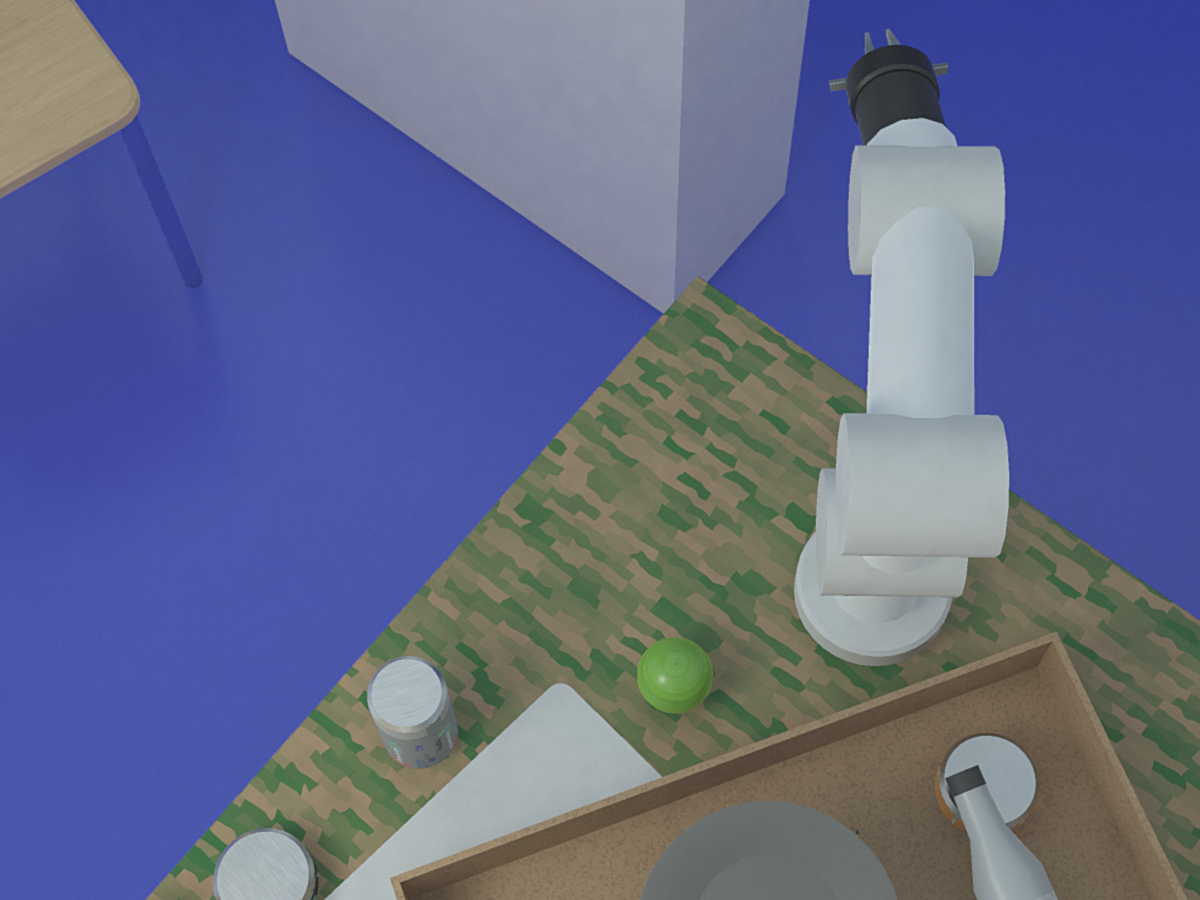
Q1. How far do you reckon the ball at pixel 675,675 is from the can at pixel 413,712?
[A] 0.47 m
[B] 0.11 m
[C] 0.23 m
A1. C

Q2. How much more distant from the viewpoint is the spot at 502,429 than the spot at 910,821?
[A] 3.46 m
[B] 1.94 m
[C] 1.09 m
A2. C

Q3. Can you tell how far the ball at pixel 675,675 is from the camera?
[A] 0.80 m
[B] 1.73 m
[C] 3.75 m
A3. B

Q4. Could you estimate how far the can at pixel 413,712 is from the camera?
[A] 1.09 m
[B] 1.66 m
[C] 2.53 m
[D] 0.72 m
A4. B

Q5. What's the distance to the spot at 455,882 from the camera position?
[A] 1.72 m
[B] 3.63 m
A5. A

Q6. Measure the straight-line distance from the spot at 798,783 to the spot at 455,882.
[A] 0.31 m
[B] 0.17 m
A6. A

